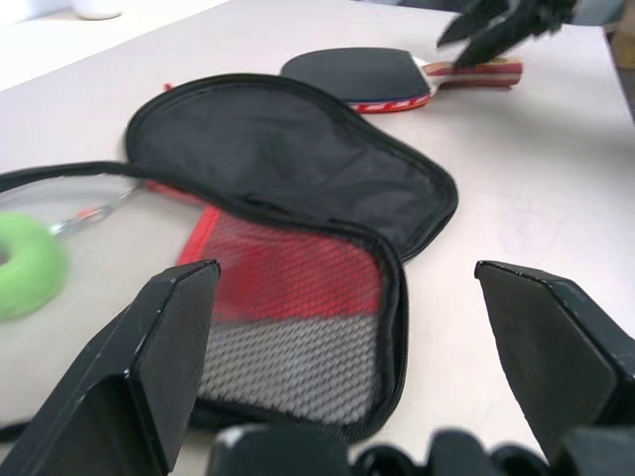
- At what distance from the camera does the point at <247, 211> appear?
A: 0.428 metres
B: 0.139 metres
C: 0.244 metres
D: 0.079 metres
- C
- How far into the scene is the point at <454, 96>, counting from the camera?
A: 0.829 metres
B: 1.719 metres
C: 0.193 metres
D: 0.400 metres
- D
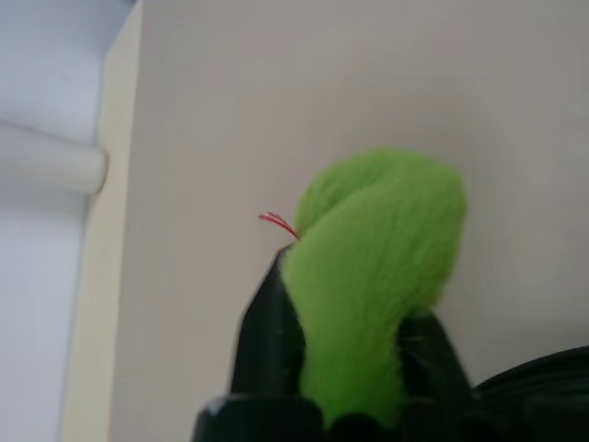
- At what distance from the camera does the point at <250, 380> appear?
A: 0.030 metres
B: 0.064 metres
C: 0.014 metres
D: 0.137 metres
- B
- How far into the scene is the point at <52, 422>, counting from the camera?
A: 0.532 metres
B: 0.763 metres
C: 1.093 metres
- A
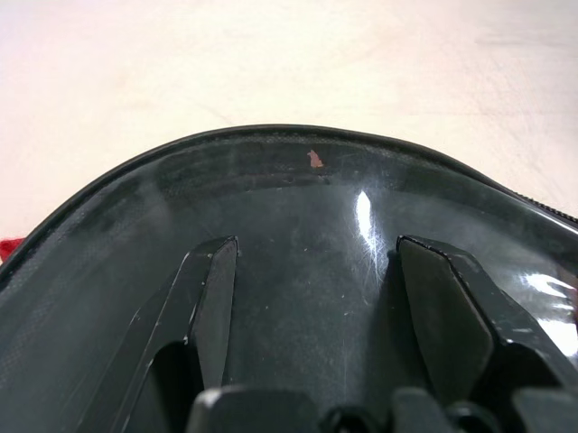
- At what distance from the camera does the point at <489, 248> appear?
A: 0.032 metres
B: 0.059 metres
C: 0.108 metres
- C
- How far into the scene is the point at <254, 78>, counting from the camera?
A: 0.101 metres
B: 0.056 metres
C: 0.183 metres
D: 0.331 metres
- C
